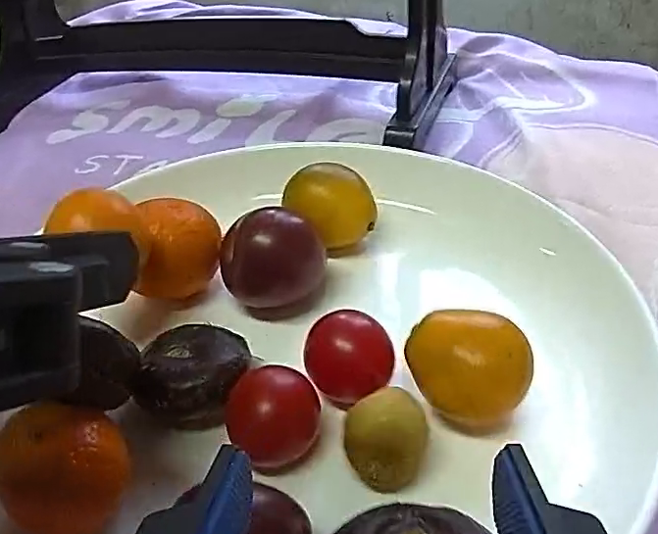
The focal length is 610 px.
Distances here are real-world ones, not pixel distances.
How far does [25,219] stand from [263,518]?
0.823 ft

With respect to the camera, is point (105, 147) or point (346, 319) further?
point (105, 147)

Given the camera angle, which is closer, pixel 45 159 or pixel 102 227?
pixel 102 227

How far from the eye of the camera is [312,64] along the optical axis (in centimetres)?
38.6

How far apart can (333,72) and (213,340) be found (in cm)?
24.3

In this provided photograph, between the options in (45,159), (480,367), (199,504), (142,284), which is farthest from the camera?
(45,159)

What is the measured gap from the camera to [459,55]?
1.463 feet

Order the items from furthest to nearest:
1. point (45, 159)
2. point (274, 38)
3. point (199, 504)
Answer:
1. point (274, 38)
2. point (45, 159)
3. point (199, 504)

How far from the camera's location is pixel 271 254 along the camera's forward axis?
0.727ft

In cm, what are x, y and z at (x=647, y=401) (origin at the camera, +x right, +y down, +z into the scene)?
(9.8, 4.1, 16.5)

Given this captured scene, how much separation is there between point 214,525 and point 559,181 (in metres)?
0.267

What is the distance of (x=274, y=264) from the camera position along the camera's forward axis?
8.73 inches

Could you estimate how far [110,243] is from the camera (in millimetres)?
146

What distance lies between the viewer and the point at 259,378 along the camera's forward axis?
0.581 ft

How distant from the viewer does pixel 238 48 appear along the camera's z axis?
40.2 centimetres

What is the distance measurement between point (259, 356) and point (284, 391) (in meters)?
0.051

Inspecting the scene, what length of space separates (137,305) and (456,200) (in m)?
0.147

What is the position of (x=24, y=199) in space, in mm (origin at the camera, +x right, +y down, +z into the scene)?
(-181, -42, 325)

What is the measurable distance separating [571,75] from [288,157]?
248 mm

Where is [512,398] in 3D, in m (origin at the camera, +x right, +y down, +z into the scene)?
(0.055, 0.039, 0.173)

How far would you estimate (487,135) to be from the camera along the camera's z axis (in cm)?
35.4

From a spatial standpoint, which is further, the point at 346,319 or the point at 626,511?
the point at 346,319

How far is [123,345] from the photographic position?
0.172 m
